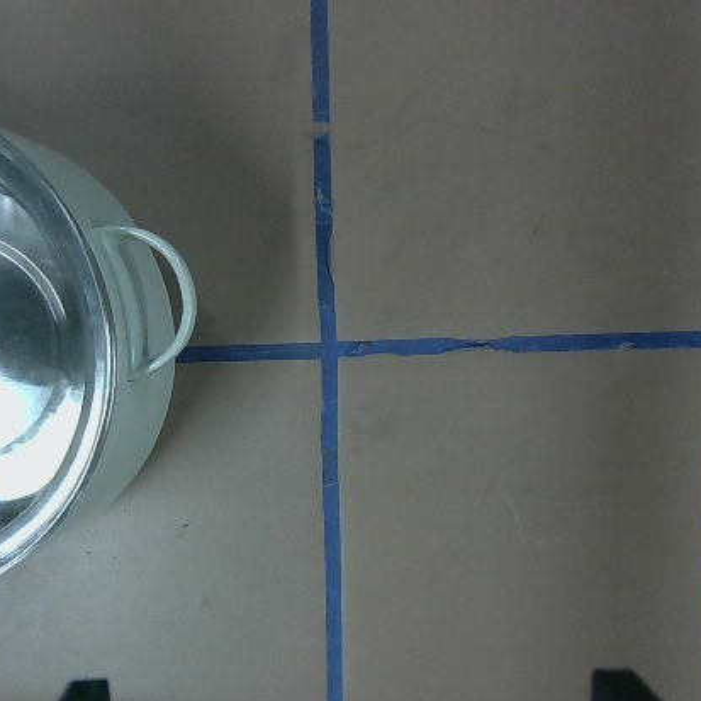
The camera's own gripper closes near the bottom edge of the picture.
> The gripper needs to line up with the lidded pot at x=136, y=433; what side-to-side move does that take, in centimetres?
left 9.3 cm
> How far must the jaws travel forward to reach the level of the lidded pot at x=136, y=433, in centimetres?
25.9 cm
